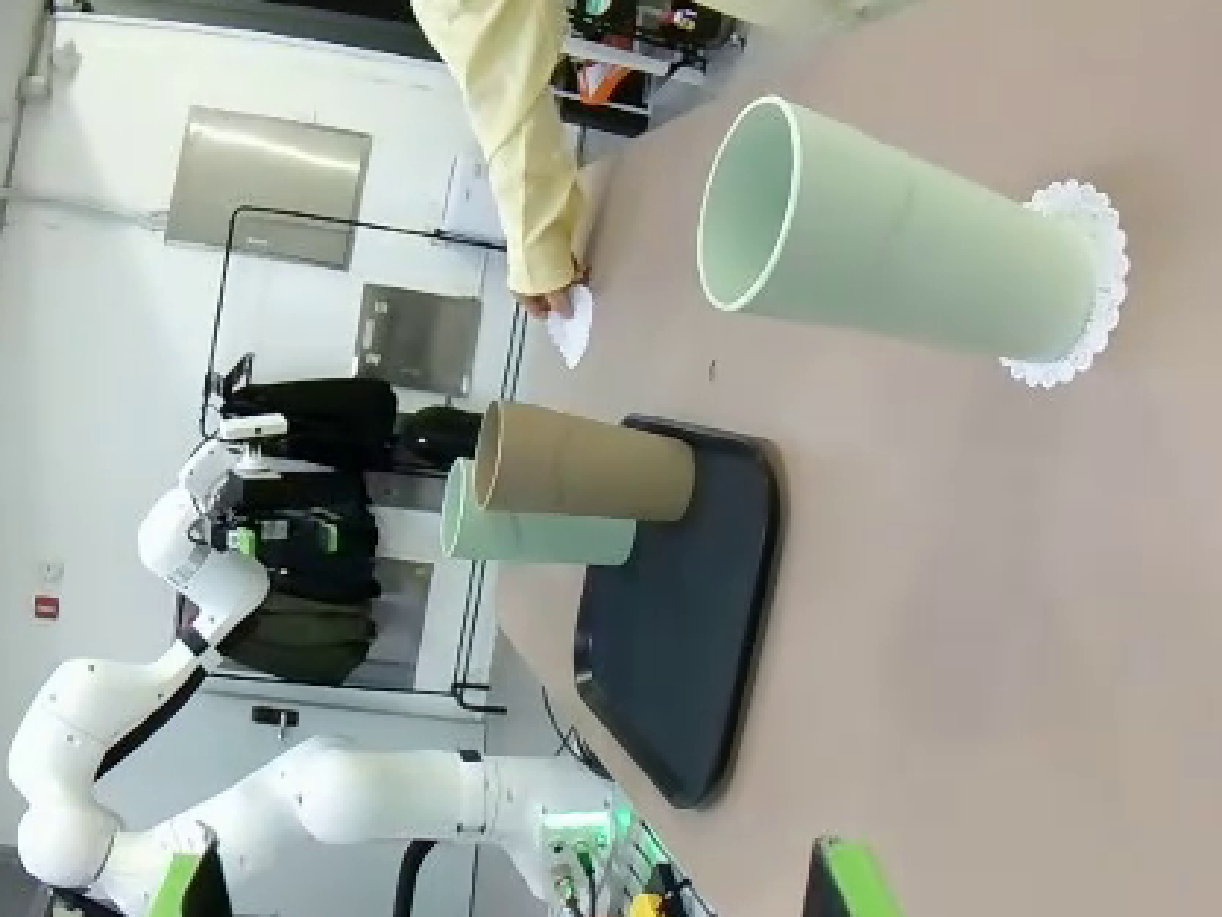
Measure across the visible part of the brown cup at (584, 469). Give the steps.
True span ~ 7.0 cm
Opposite edges: (579, 514), (590, 421)
Span in pixels = sqrt((590 - 579)**2 + (514 - 421)**2) = 94 px
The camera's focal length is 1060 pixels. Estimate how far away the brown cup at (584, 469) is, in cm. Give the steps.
Depth = focal length * true span / span in pixels = 1060 * 7.0 / 94 = 78.9 cm
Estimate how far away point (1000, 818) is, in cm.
42.7
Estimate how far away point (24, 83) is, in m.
3.906
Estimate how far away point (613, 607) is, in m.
0.950
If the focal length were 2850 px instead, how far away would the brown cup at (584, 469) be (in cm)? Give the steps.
Depth = focal length * true span / span in pixels = 2850 * 7.0 / 94 = 212.2 cm
